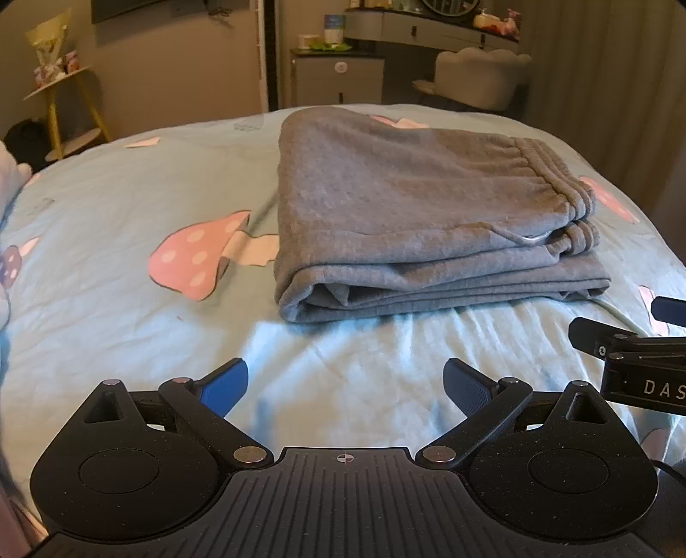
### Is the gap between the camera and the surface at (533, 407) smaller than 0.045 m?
no

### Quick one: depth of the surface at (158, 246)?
0.268 m

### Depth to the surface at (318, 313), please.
0.223 m

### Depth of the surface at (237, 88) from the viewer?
1.487 m

